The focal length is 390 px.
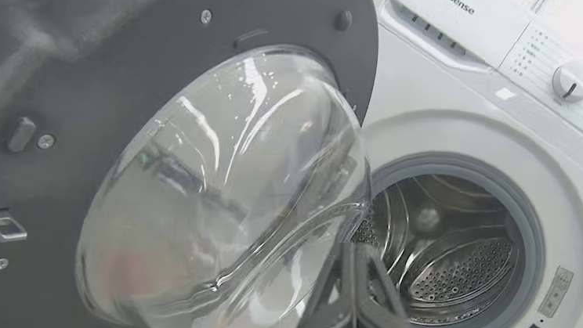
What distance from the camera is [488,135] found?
0.501 m

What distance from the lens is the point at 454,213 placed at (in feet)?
1.817

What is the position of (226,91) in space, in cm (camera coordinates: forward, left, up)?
(23.3, 3.6, 4.0)

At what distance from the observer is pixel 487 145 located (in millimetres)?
505

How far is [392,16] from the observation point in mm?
519

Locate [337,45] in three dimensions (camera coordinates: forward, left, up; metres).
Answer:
(0.314, -0.037, 0.094)

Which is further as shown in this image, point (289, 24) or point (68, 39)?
point (289, 24)

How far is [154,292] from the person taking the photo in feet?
0.808

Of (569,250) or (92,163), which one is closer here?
(92,163)

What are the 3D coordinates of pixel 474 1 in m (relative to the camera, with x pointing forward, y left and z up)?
(0.500, -0.245, 0.220)

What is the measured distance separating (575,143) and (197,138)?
48.8 cm

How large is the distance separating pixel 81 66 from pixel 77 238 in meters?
0.102

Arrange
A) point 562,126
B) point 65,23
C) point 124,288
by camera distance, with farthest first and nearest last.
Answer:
point 562,126, point 124,288, point 65,23

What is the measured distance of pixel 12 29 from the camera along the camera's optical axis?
16.2 centimetres

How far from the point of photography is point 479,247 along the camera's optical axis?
54.2cm

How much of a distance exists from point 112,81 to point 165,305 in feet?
0.445

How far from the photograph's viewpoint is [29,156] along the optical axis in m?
0.186

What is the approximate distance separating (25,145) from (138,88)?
0.176 feet

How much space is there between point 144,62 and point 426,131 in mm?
418

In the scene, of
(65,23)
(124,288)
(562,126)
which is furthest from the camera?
(562,126)

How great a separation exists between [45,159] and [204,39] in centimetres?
9.5

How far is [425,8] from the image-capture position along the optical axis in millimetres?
510

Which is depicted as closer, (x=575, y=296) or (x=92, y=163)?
(x=92, y=163)
